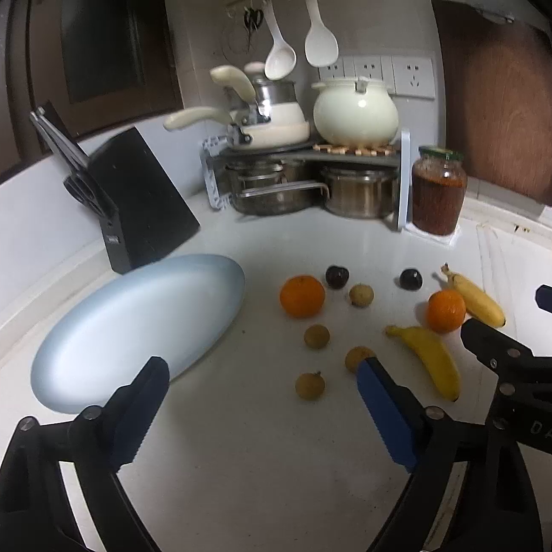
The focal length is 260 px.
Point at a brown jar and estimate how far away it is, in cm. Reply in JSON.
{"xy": [439, 177], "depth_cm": 31.1}
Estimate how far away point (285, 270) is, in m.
0.36
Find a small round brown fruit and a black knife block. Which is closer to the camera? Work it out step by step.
Small round brown fruit: at (316, 336), depth ≈ 23.7 cm
Black knife block: at (151, 221), depth ≈ 39.1 cm
Depths: 23.7 < 39.1
Answer: small round brown fruit
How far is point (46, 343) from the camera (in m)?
0.26
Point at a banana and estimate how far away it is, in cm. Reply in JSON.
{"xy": [425, 342], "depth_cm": 19.8}
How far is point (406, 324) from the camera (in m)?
0.25
